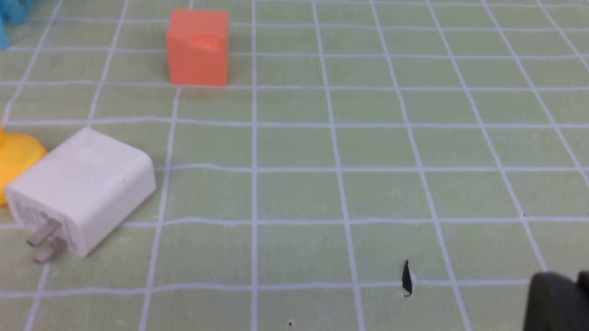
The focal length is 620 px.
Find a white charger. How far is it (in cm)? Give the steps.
Position in the image: (78, 193)
Opposite edges: (49, 154), (110, 232)
Apparent size = √((110 - 49)² + (232 - 154)²) = 99 px
Actual size ≈ 5.0 cm
Depth = focal length × actual size / apparent size = 620 × 5.0 / 99 = 31.3 cm
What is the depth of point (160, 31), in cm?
46.2
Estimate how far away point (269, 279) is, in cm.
30.1
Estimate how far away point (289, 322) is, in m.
0.285
